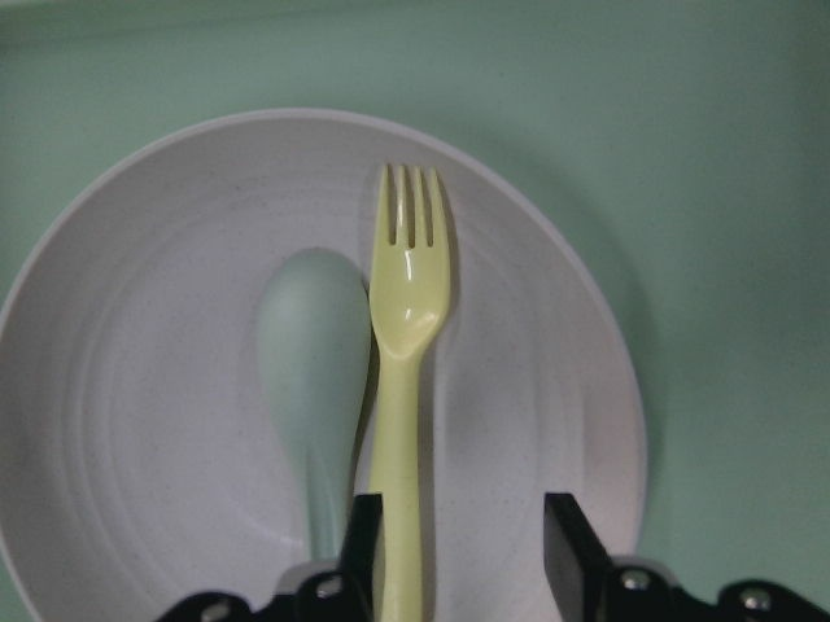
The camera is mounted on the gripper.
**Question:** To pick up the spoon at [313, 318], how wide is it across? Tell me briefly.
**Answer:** roughly 0.030 metres

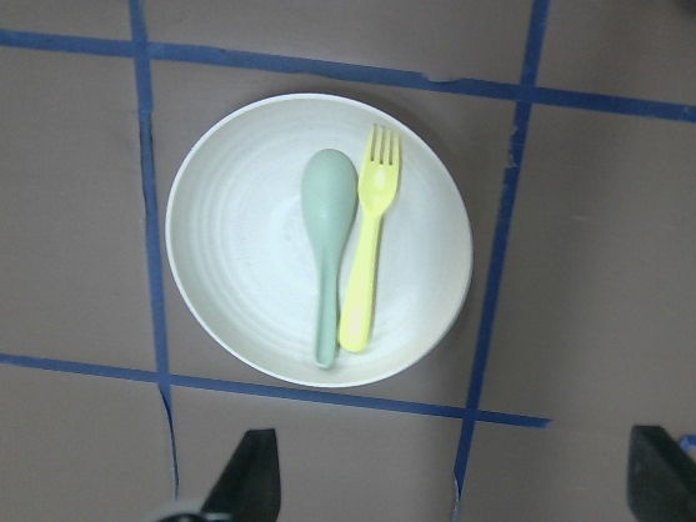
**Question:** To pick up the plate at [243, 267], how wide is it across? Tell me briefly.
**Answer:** roughly 0.197 metres

